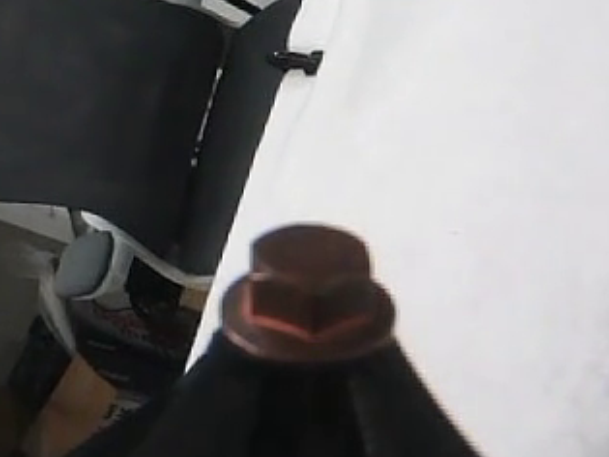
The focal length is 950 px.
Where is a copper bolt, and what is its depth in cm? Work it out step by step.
Pixel: (310, 303)
Edge pixels: (227, 293), (387, 293)
Apparent span = 387 - 227 = 160 px
Real span ~ 1.8 cm
Distance from the camera = focal length * real span / apparent span = 950 * 1.8 / 160 = 10.7 cm
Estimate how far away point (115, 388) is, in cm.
198.1
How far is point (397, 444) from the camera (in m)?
0.09
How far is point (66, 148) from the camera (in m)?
1.54
